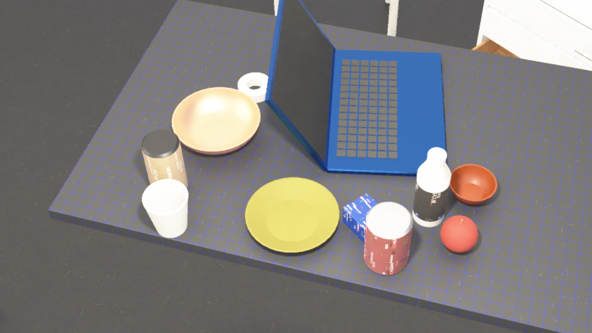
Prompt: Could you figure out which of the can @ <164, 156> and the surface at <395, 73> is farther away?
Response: The surface at <395, 73>

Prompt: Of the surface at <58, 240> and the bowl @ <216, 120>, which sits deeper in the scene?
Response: The surface at <58, 240>

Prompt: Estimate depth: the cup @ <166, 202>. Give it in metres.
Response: Around 1.45 m

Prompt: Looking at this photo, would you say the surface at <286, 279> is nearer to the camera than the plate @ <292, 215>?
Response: Nope

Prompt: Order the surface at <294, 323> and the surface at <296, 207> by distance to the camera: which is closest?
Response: The surface at <296, 207>

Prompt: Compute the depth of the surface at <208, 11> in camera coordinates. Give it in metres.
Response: Around 1.84 m

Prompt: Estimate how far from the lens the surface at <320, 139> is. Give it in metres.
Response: Around 1.53 m

